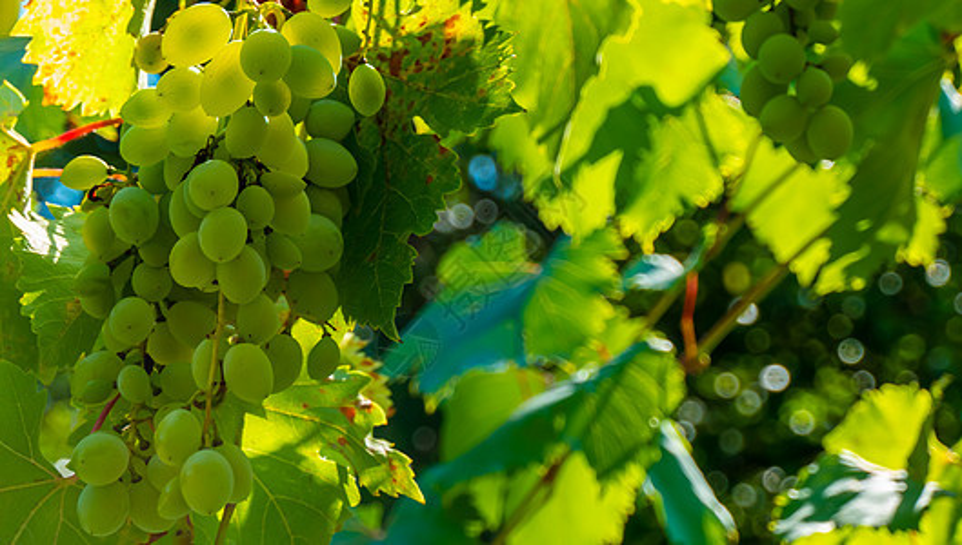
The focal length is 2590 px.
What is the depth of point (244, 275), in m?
0.973
